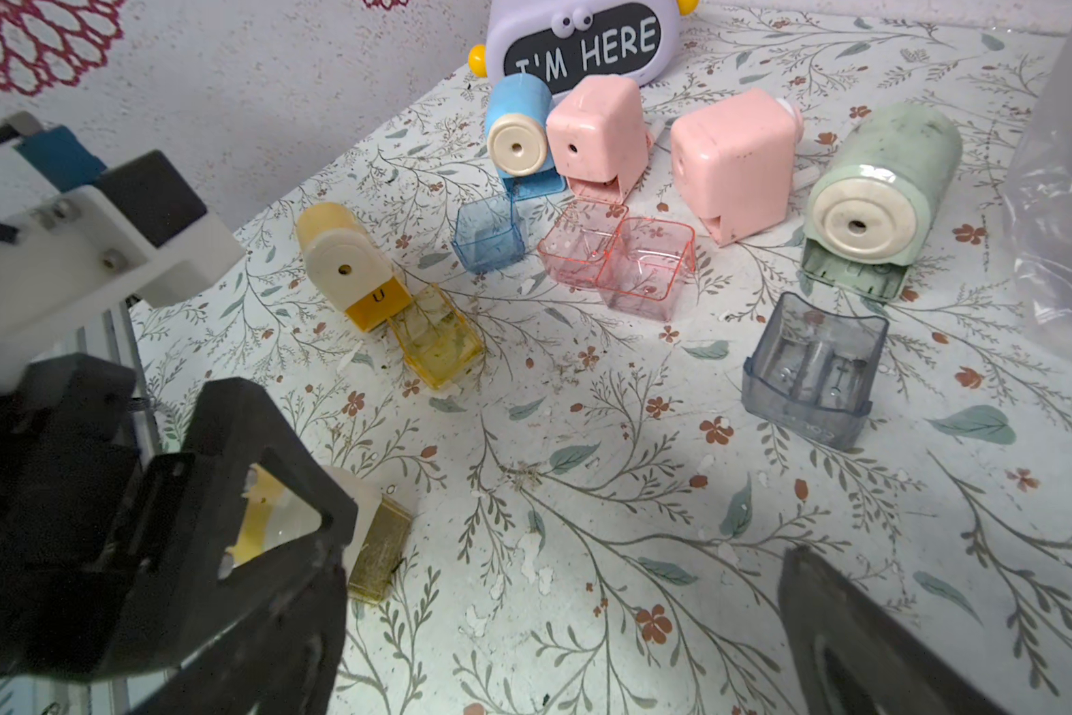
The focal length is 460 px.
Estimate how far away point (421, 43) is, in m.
0.669
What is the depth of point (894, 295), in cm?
27.1
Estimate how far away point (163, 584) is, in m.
0.110
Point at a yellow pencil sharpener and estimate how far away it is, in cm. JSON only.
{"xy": [348, 268], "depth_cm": 33.2}
